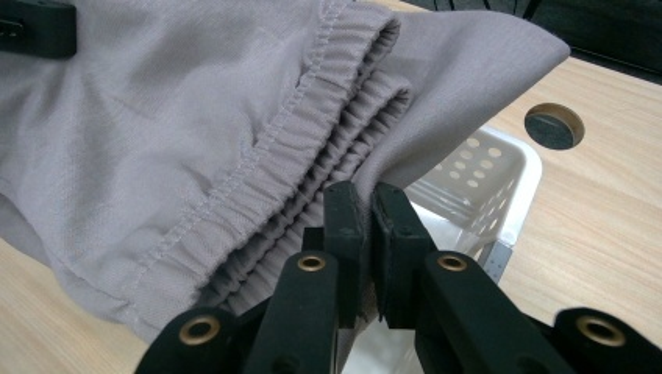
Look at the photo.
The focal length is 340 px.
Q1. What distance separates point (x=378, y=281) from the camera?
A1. 8.6 cm

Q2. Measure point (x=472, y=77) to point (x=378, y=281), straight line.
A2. 6.5 cm

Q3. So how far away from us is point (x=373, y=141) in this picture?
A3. 11.1 cm

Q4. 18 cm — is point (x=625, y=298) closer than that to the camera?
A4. No

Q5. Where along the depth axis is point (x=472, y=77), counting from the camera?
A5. 9.9 cm

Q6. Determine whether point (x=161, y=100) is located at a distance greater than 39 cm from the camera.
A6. No

